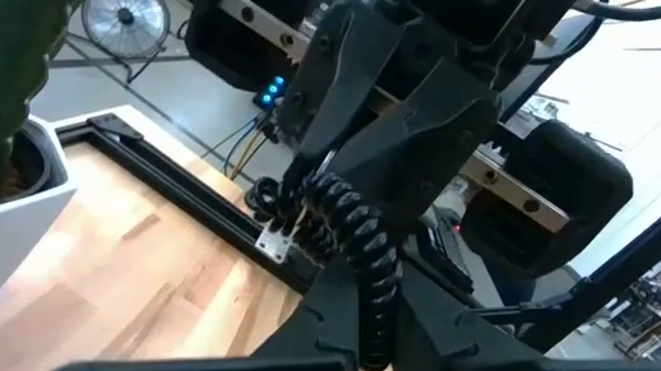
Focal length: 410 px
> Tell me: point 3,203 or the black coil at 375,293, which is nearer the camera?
The closer one is the black coil at 375,293.
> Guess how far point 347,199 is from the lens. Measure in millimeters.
Maybe 101 mm.
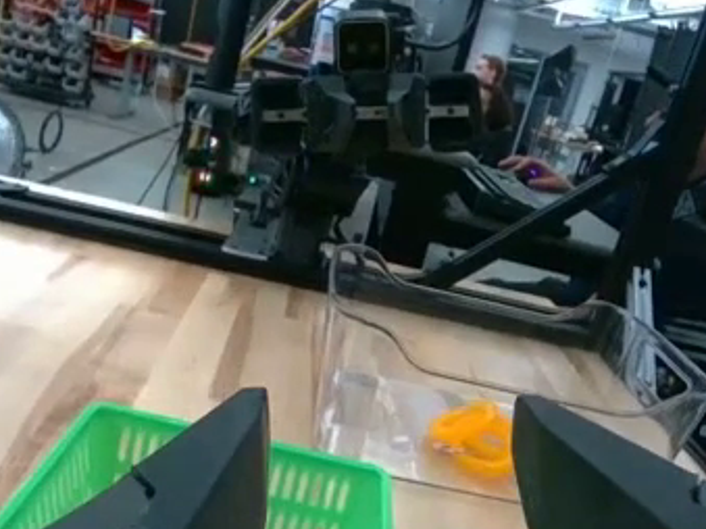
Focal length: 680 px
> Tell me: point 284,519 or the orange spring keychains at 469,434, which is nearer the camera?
The closer one is point 284,519.
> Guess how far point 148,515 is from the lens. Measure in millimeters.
Maybe 64 mm.
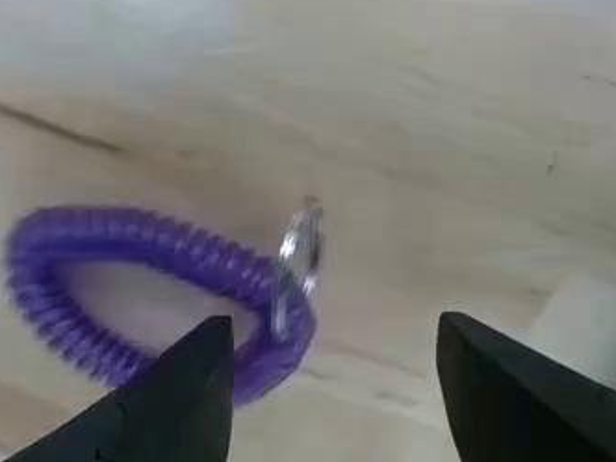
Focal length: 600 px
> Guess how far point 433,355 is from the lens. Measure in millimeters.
Maybe 125 mm.
